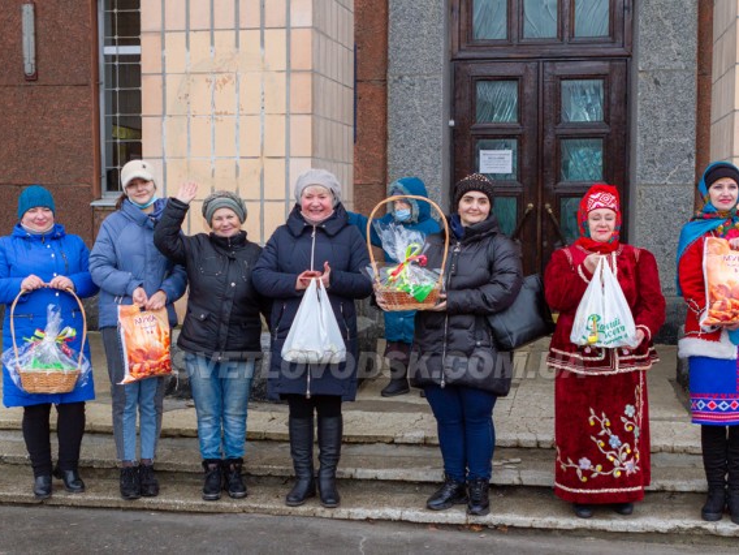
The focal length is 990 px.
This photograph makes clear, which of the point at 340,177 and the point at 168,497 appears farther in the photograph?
the point at 340,177

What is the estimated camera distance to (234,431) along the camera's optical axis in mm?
5346

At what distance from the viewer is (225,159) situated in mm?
7135

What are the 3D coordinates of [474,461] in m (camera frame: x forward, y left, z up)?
(5.03, -0.53, -0.94)

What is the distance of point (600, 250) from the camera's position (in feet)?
15.8

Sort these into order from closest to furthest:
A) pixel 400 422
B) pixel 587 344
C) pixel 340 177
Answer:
pixel 587 344 < pixel 400 422 < pixel 340 177

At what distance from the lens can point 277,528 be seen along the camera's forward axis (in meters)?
5.05

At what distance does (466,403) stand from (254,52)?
10.9 ft

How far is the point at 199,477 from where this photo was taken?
572 centimetres

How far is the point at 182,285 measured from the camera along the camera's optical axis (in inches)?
212

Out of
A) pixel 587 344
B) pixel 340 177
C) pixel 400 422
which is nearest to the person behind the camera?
pixel 587 344

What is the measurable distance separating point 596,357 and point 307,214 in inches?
64.7

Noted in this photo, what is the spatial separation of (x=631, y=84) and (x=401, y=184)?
3.04 meters

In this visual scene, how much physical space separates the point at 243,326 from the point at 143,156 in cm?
257

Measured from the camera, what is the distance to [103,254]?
5.25 metres

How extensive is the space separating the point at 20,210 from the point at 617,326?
10.6ft

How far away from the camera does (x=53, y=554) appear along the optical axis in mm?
4778

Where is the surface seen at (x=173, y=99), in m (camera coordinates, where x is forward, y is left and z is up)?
(7.18, 1.42, 1.29)

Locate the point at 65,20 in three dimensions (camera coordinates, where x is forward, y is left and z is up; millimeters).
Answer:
(9610, 2945, 2491)

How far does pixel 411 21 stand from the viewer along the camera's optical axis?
884 cm

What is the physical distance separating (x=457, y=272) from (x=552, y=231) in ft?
13.7

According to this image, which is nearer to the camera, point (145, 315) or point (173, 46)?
point (145, 315)

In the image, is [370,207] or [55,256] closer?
[55,256]
